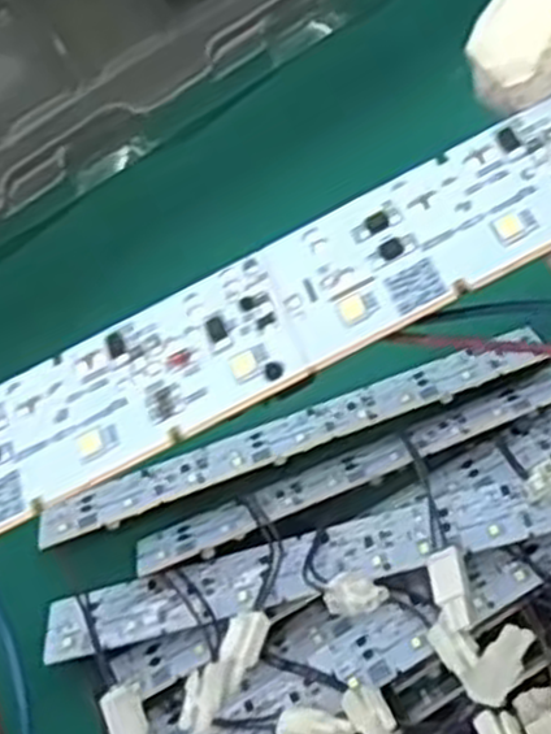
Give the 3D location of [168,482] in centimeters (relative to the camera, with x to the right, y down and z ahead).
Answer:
(-3.7, 4.1, 36.3)

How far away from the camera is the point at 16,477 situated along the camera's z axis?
0.142 meters

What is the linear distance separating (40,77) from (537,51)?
1.049ft

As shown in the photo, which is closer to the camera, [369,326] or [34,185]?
[369,326]

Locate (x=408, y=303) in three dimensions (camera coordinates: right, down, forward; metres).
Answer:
(0.018, -0.009, 0.132)

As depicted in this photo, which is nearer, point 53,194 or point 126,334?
point 126,334

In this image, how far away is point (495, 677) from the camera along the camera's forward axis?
284mm

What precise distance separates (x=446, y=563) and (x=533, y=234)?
0.205 m

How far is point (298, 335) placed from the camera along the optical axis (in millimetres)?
136

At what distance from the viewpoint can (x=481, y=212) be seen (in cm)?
13.5

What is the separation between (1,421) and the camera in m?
0.148

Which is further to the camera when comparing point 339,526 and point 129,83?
point 129,83

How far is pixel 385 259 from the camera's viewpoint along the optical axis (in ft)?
0.450

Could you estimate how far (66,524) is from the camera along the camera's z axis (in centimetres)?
35.9

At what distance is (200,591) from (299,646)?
39 millimetres

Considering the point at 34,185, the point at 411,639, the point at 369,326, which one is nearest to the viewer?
the point at 369,326

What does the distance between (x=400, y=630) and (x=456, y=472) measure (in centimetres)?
6.1

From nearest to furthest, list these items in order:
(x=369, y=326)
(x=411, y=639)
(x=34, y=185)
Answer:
(x=369, y=326) → (x=411, y=639) → (x=34, y=185)

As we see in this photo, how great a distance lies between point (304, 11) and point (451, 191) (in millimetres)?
285

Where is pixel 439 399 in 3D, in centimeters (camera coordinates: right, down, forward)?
(6.0, 1.2, 36.1)

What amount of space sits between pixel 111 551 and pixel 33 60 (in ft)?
0.672

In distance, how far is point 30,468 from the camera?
5.58 inches

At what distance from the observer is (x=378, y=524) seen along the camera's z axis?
0.346 m
